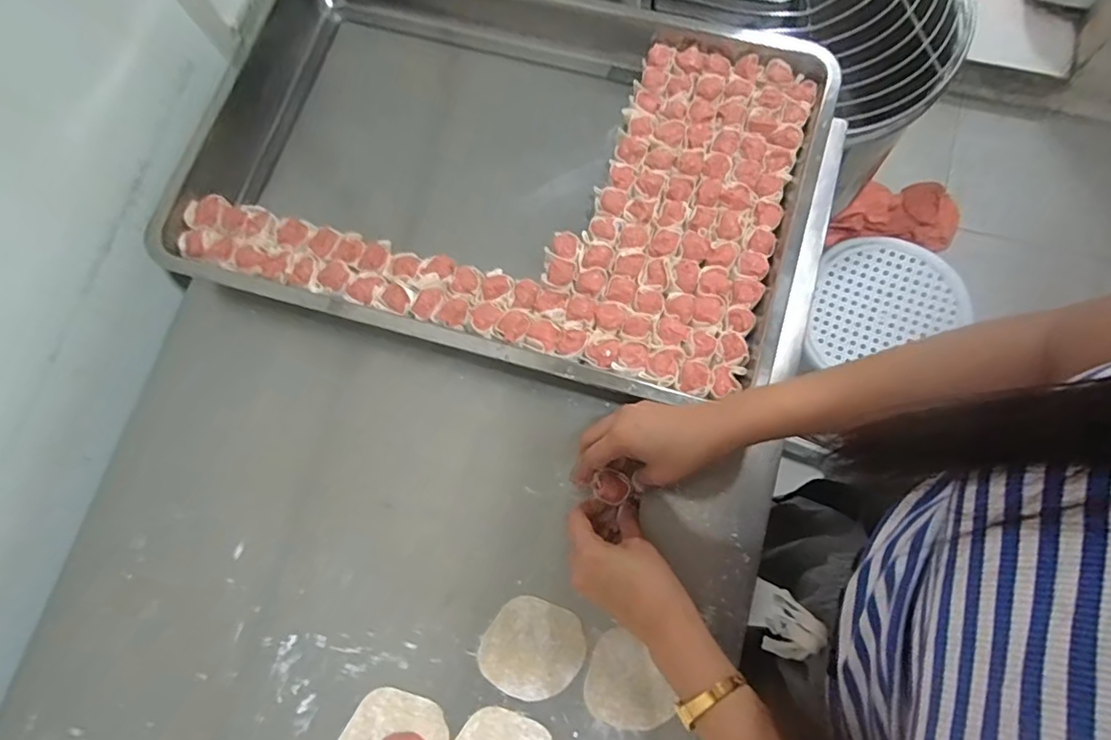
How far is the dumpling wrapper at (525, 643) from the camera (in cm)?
48.6
